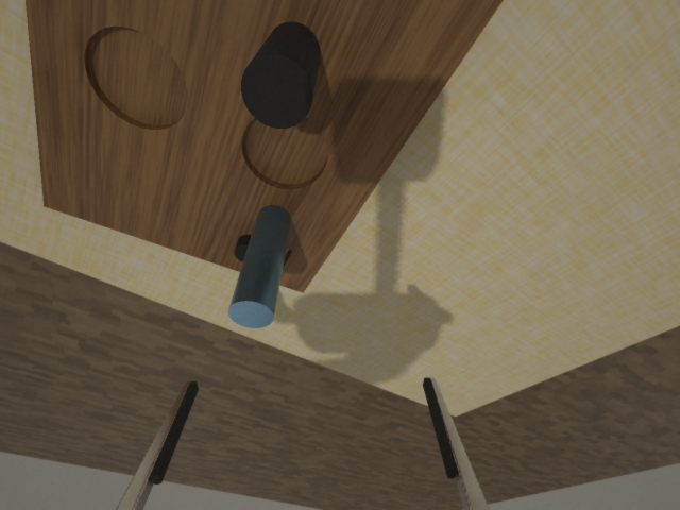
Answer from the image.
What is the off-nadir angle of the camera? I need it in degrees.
43°
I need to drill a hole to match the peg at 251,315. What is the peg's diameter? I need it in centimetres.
1.9 cm
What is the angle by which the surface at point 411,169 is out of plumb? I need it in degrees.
90°
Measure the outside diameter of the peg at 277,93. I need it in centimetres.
2.1 cm
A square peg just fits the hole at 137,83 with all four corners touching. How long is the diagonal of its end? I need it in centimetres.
4.0 cm
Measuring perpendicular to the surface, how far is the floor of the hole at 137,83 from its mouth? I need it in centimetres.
0.4 cm
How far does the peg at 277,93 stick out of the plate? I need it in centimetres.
4.5 cm
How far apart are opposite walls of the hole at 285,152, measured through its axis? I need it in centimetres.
4.0 cm
